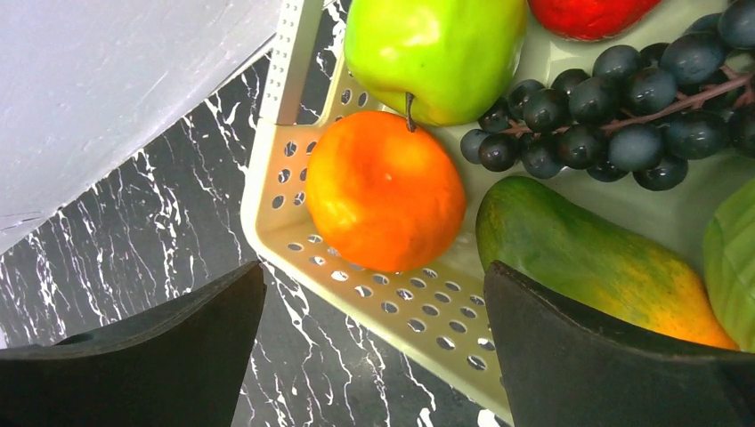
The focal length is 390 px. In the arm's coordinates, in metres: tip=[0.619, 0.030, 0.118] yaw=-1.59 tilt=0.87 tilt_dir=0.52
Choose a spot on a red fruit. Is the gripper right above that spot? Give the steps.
Red fruit: at (580, 20)
Spot straight below the gripper: (401, 253)
Error right in the image: about 0.062 m
Error up in the image: about 0.094 m
Image right, in the arm's axes = (cos(yaw), sin(yaw)) = (cos(-1.59), sin(-1.59)) = (-0.019, -1.000)
Image up, in the arm's axes = (-sin(yaw), cos(yaw)) = (1.000, -0.019)
Move = error right * image right + error up * image up = 0.062 * (-0.019, -1.000) + 0.094 * (1.000, -0.019) = (0.093, -0.064) m
Goal = tip + move = (0.619, 0.030) + (0.093, -0.064) = (0.712, -0.034) m
Length of the move = sqrt(0.093^2 + (-0.064)^2) = 0.113 m
Lined up (within 0.02 m)? 0.113 >= 0.02, so no
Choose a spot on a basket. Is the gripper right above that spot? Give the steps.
Basket: at (420, 307)
Spot straight below the gripper: (401, 253)
Error right in the image: about 0.003 m
Error up in the image: about -0.029 m
Image right, in the arm's axes = (cos(yaw), sin(yaw)) = (cos(-1.59), sin(-1.59)) = (-0.019, -1.000)
Image up, in the arm's axes = (-sin(yaw), cos(yaw)) = (1.000, -0.019)
Move = error right * image right + error up * image up = 0.003 * (-0.019, -1.000) + (-0.029) * (1.000, -0.019) = (-0.029, -0.002) m
Goal = tip + move = (0.619, 0.030) + (-0.029, -0.002) = (0.590, 0.028) m
Length of the move = sqrt((-0.029)^2 + (-0.002)^2) = 0.029 m
Lined up (within 0.02 m)? 0.029 >= 0.02, so no
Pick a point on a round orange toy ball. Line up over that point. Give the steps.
Round orange toy ball: at (386, 197)
Spot straight below the gripper: (401, 253)
Error right in the image: about -0.008 m
Error up in the image: about 0.024 m
Image right, in the arm's axes = (cos(yaw), sin(yaw)) = (cos(-1.59), sin(-1.59)) = (-0.019, -1.000)
Image up, in the arm's axes = (-sin(yaw), cos(yaw)) = (1.000, -0.019)
Move = error right * image right + error up * image up = -0.008 * (-0.019, -1.000) + 0.024 * (1.000, -0.019) = (0.024, 0.008) m
Goal = tip + move = (0.619, 0.030) + (0.024, 0.008) = (0.643, 0.038) m
Length of the move = sqrt(0.024^2 + 0.008^2) = 0.025 m
Lined up before moving (within 0.02 m)? 0.025 >= 0.02, so no
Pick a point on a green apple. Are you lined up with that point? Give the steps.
Green apple: at (431, 49)
Spot straight below the gripper: (401, 253)
Error right in the image: about 0.016 m
Error up in the image: about 0.081 m
Image right, in the arm's axes = (cos(yaw), sin(yaw)) = (cos(-1.59), sin(-1.59)) = (-0.019, -1.000)
Image up, in the arm's axes = (-sin(yaw), cos(yaw)) = (1.000, -0.019)
Move = error right * image right + error up * image up = 0.016 * (-0.019, -1.000) + 0.081 * (1.000, -0.019) = (0.081, -0.018) m
Goal = tip + move = (0.619, 0.030) + (0.081, -0.018) = (0.700, 0.012) m
Length of the move = sqrt(0.081^2 + (-0.018)^2) = 0.083 m
Lined up (within 0.02 m)? 0.083 >= 0.02, so no
